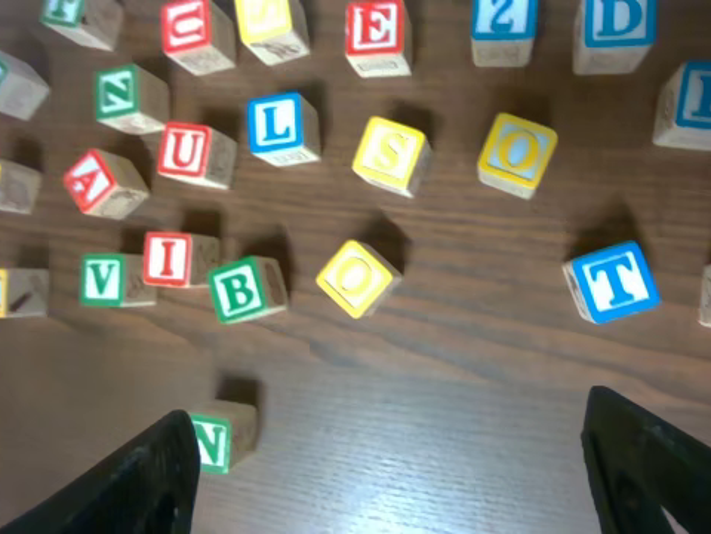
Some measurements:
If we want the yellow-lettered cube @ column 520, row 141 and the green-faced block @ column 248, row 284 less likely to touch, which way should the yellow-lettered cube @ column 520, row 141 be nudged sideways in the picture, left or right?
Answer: right
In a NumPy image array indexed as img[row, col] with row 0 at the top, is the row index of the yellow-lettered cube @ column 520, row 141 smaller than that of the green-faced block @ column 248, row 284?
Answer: yes
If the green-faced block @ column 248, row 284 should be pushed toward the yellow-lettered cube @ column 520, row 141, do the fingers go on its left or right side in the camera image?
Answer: left
